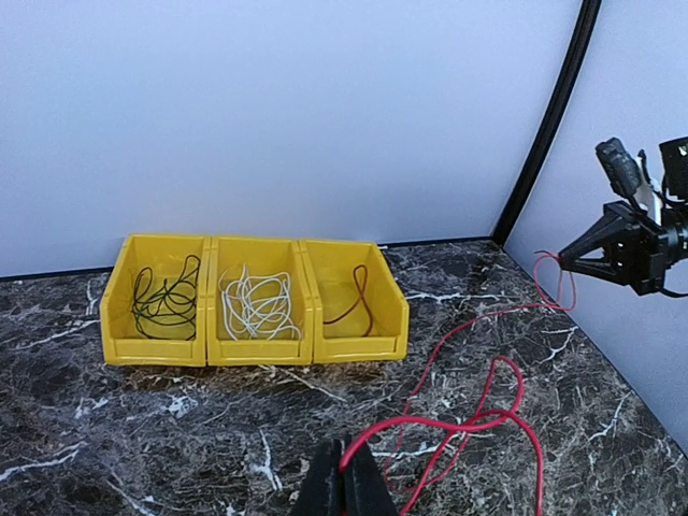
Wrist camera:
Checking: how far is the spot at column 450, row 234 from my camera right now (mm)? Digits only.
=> 810
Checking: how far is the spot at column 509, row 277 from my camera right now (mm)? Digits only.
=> 702
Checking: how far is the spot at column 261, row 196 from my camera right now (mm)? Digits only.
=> 567
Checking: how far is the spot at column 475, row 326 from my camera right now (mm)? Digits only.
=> 563
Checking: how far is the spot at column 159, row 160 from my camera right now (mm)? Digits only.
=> 464
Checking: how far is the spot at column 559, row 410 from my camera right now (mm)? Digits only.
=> 445
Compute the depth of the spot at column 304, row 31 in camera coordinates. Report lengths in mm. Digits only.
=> 430
